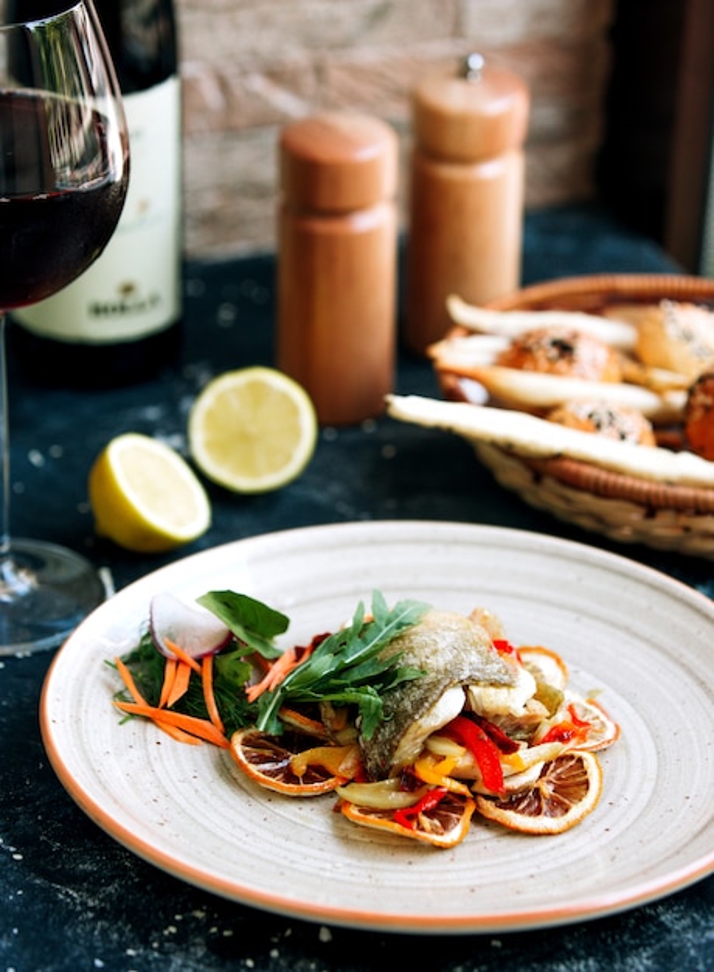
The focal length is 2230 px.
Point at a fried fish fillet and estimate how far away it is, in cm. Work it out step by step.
Position in the image: (435, 690)
Opposite edges: (368, 775), (480, 624)
Span in the image = sqrt((480 - 368)^2 + (775 - 624)^2) = 188 px
Real span ≈ 6.6 cm
Depth = focal length * real span / span in the image = 2230 * 6.6 / 188 = 78.3 cm
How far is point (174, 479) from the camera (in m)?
0.989
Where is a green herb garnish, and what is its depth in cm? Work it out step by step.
Position in the image: (348, 666)
Opposite edges: (259, 729), (427, 609)
Span in the image = sqrt((427 - 259)^2 + (729 - 609)^2) = 206 px
Real span ≈ 7.4 cm
Depth = focal length * real span / span in the image = 2230 * 7.4 / 206 = 80.1 cm
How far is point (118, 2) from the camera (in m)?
1.061
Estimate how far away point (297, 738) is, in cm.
80.6
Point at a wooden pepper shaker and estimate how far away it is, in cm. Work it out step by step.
Position in the image: (337, 261)
Opposite edges: (337, 112), (340, 423)
Span in the image = sqrt((340 - 337)^2 + (423 - 112)^2) = 311 px
Real span ≈ 15.0 cm
Depth = focal length * real span / span in the image = 2230 * 15.0 / 311 = 107.6 cm
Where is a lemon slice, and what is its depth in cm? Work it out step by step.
Position in the image: (252, 429)
Opposite edges: (190, 444), (315, 416)
Span in the image = sqrt((315 - 190)^2 + (444 - 416)^2) = 128 px
Real span ≈ 5.9 cm
Depth = focal length * real span / span in the image = 2230 * 5.9 / 128 = 102.8 cm
